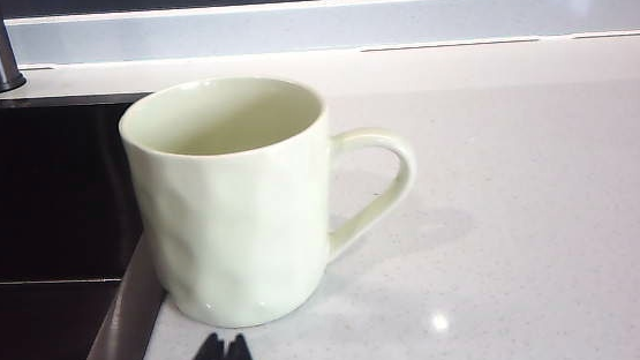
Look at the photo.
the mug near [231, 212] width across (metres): 0.122
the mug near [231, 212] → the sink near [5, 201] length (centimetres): 39.6
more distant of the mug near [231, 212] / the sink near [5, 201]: sink
